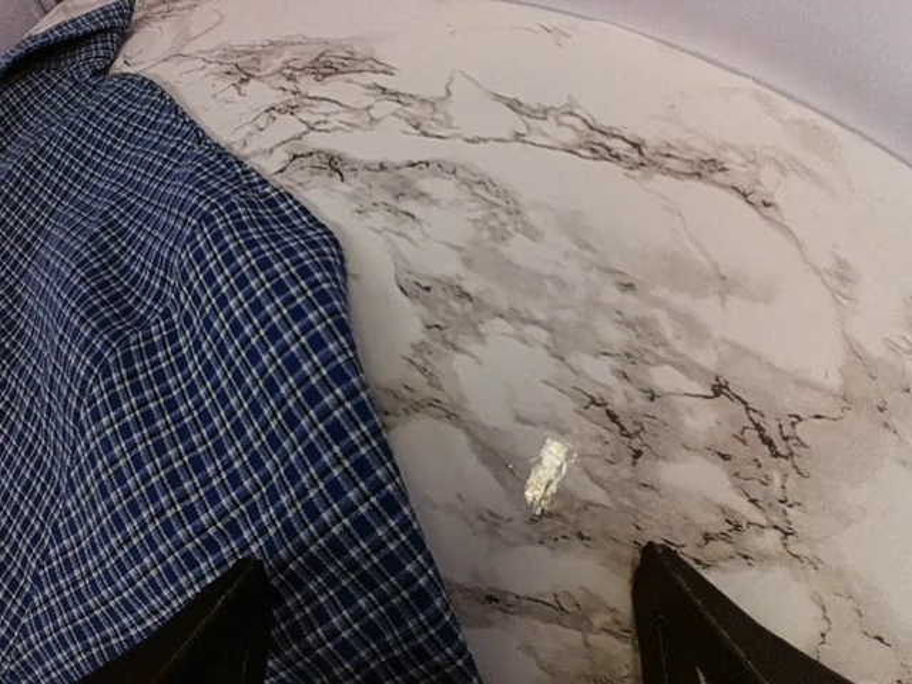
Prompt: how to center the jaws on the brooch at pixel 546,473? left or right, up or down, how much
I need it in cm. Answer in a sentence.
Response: Depth aside, aligning with the brooch at pixel 546,473 needs a move of 2.2cm right and 1.3cm up.

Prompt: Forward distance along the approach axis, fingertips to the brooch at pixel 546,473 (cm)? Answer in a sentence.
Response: Counting only the direction the gripper points, the brooch at pixel 546,473 is ahead of the jaw tips by 2.2cm.

